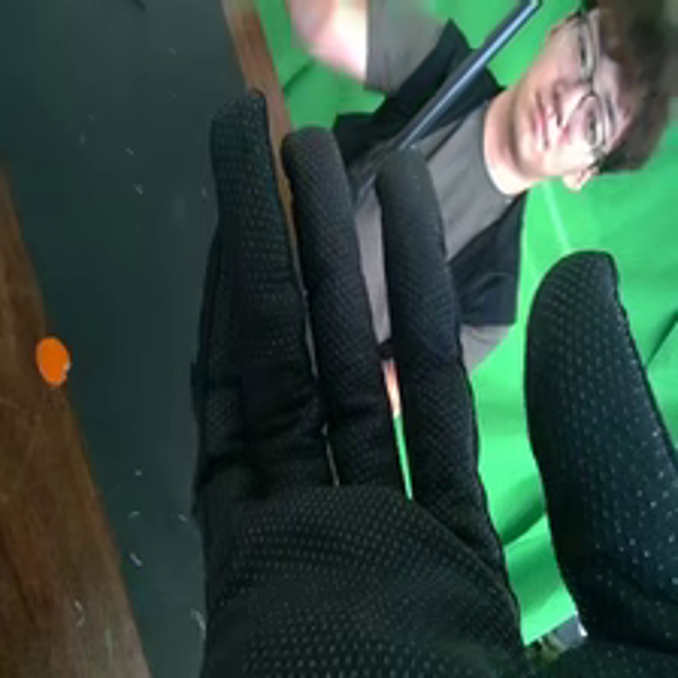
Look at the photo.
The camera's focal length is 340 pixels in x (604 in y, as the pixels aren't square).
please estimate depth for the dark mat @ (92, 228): 18.9 centimeters.
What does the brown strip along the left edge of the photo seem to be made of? It seems to be made of wood.
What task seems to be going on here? Unclear; possibly testing or setting up
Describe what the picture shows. A black-gloved hand with textured dots reaches out over a dark surface with wooden edges, while a person in glasses stands in front of a green backdrop.
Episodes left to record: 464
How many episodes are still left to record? 464 episodes
